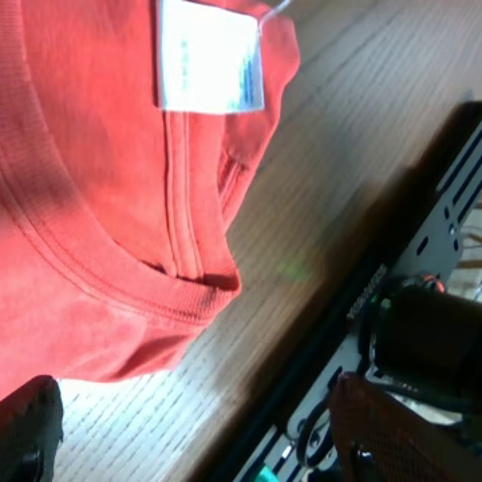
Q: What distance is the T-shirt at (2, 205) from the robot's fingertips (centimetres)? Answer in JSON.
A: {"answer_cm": 9.3}
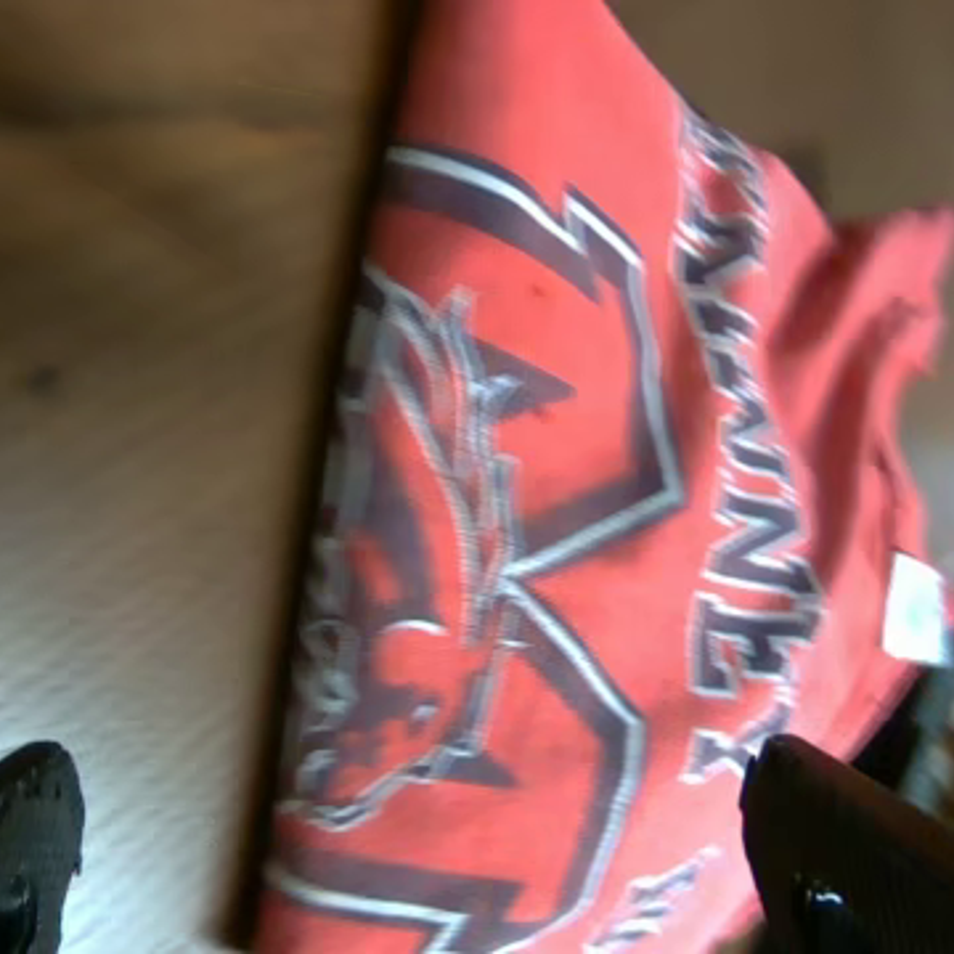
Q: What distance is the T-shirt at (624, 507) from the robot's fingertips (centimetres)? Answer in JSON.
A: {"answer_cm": 9.1}
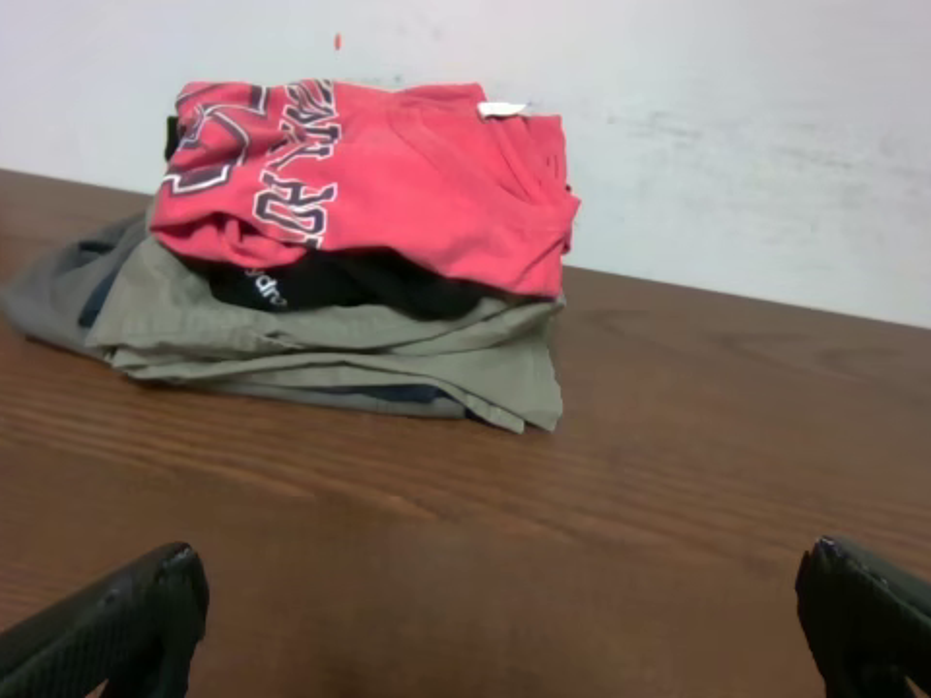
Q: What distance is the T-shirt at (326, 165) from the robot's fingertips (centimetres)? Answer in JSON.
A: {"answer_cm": 32.1}
